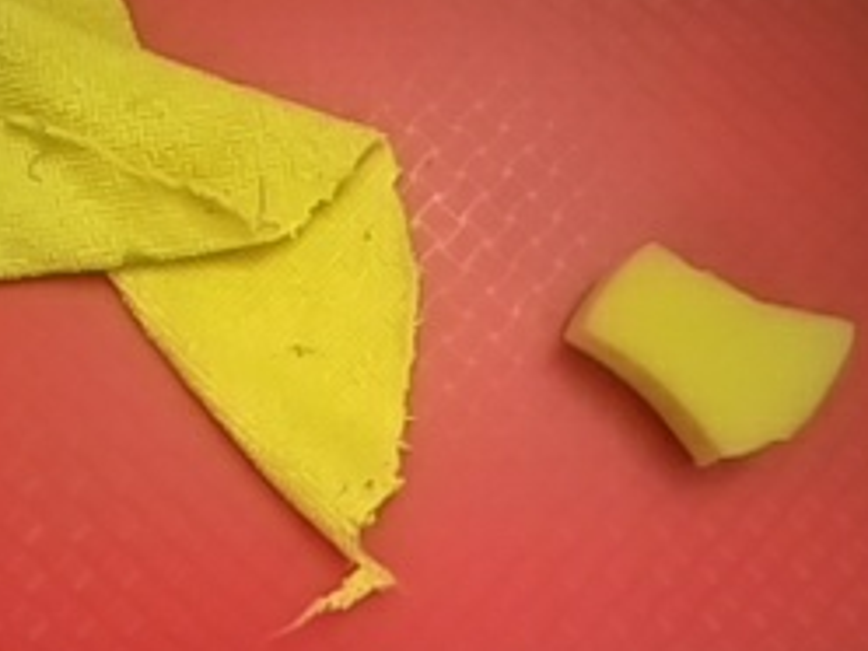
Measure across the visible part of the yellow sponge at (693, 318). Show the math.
Physical size ≈ 5.9 cm
Opposite edges: (629, 259), (807, 423)
Apparent size = √((807 − 629)² + (423 − 259)²) = 242 px
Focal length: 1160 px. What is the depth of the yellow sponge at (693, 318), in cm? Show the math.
Depth = focal length × physical size ÷ apparent size = 1160 × 5.9 ÷ 242 = 28.3 cm
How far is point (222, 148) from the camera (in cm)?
29.0
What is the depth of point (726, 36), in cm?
29.3
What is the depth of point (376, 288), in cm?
28.9
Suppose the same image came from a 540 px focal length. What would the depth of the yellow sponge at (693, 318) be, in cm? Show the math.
Depth = focal length × physical size ÷ apparent size = 540 × 5.9 ÷ 242 = 13.2 cm
